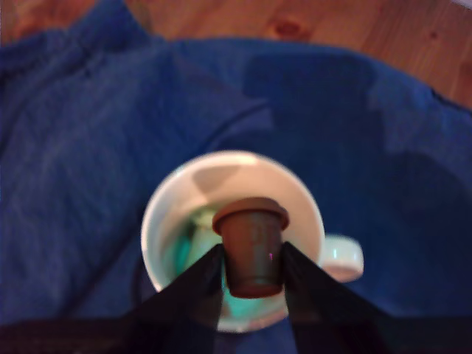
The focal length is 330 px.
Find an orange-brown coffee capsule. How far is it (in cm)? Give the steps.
Location: (249, 224)
Opposite edges: (245, 198), (269, 295)
Size in pixels = sqrt((269 - 245)**2 + (295 - 198)**2) = 100 px
Real size ~ 3.3 cm
Distance = focal length * real size / size in pixels = 330 * 3.3 / 100 = 10.9 cm
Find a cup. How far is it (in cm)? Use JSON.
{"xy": [214, 180], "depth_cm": 16.8}
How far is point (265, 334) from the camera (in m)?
0.198
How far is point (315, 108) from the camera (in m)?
0.251
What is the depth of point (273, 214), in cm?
11.7
